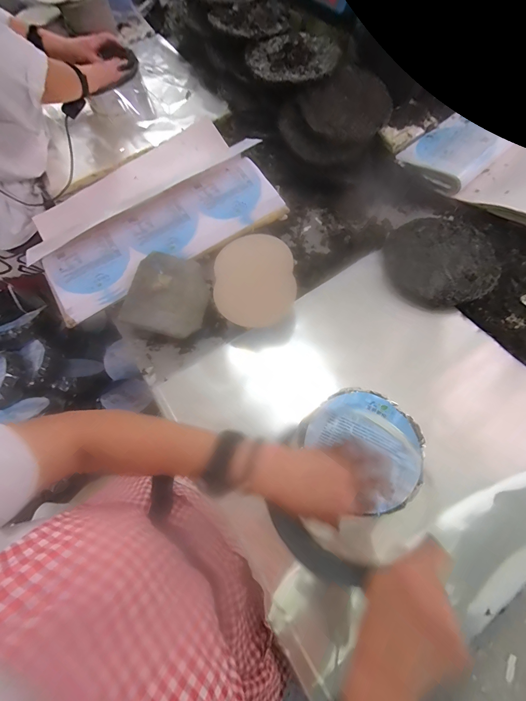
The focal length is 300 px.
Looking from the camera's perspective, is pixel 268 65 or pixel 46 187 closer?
pixel 268 65

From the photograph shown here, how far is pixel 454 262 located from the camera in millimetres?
556

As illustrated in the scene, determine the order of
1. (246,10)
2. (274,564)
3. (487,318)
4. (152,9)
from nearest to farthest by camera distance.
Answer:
(274,564) → (487,318) → (246,10) → (152,9)

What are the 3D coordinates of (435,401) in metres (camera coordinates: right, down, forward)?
(0.288, 0.085, 0.495)

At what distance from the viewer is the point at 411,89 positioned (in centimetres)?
76.9

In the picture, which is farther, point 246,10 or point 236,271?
point 246,10

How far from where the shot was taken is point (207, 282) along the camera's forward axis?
55.7 centimetres

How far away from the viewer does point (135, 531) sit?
0.23 meters

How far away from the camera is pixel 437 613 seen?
0.24 metres

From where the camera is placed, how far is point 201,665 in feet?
0.64

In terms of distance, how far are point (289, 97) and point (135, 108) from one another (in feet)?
1.45

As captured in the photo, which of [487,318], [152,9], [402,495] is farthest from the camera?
[152,9]

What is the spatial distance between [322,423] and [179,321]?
1.012 feet

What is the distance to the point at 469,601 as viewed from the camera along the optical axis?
15.33 inches

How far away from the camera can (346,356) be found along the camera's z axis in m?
0.55

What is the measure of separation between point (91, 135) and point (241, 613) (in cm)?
108.6

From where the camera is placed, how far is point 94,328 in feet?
3.50

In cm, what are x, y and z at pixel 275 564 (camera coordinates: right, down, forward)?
(1.8, 30.8, 42.7)

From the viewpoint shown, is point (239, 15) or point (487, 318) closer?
point (487, 318)

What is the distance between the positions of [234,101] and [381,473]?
2.892 ft

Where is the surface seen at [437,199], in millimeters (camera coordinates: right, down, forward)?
(375, -325, 638)

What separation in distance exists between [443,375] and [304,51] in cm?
73.2

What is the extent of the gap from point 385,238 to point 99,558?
639 mm
